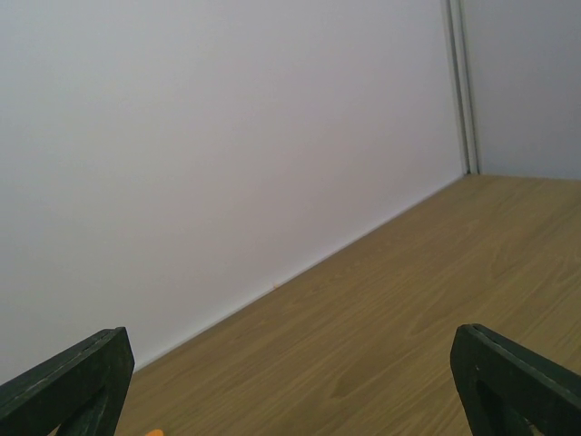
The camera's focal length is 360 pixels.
Q1. Not the pixel distance, the real one: how far is pixel (441, 97) from pixel (463, 277)? Report lengths in cm. Digits only.
A1. 43.6

Q2. How far away does pixel (107, 299) sit from the point where this was shot? Report lengths in cm. Digits only.
A2. 45.7

Q3. Please identify which of pixel (441, 97) and pixel (463, 277) is nearest the camera.
A3. pixel (463, 277)

